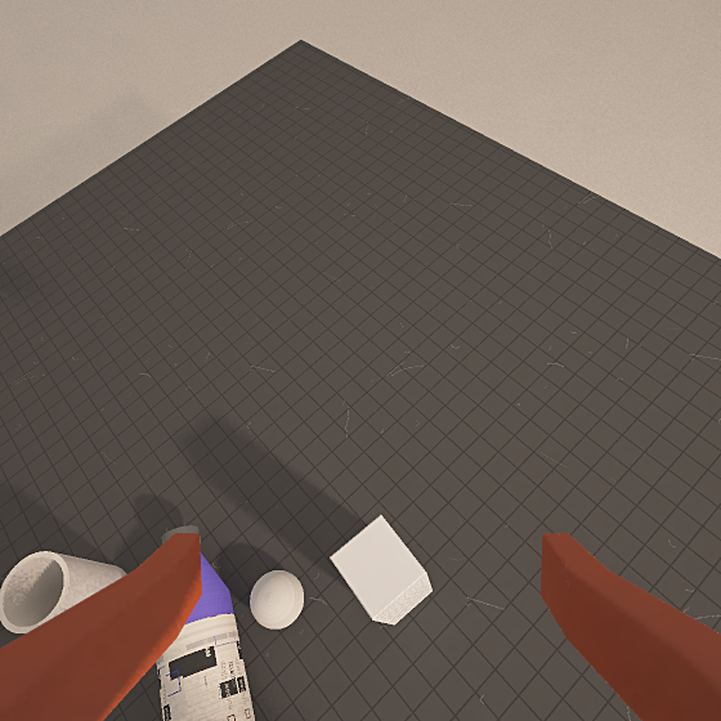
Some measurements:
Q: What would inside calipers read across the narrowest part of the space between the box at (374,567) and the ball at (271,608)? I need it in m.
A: approx. 0.05 m
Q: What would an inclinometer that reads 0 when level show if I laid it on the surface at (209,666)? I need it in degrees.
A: approx. 33°
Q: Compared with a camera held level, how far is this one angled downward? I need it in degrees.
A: approx. 60°
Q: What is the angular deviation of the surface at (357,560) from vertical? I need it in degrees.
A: approx. 90°
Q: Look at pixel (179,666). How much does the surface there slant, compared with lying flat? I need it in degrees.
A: approx. 5°
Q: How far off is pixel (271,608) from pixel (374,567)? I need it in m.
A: approx. 0.13 m
